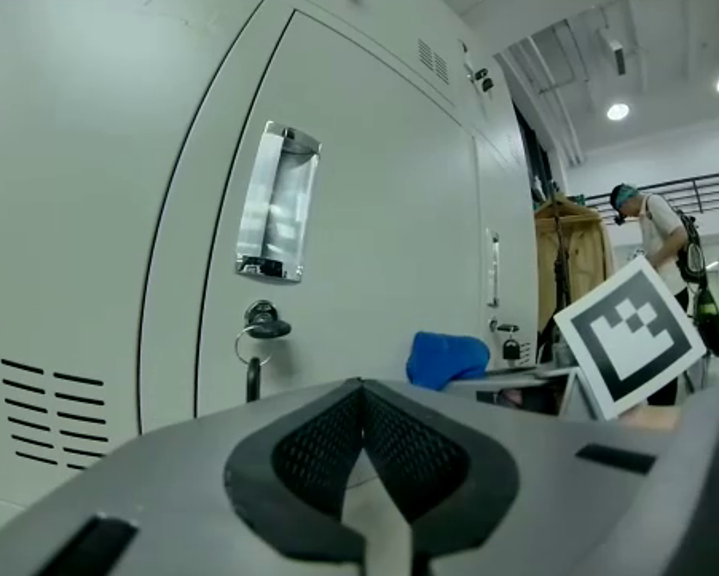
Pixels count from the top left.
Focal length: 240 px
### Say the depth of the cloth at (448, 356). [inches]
7.5 inches

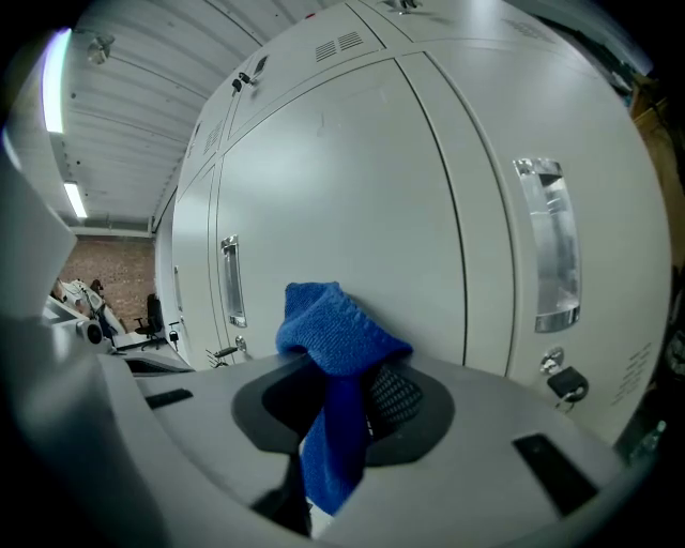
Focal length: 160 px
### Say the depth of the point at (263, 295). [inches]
5.8 inches

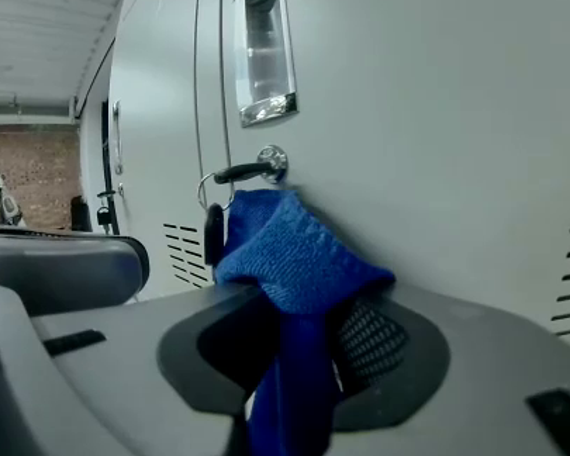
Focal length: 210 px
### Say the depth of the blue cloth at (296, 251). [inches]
3.2 inches

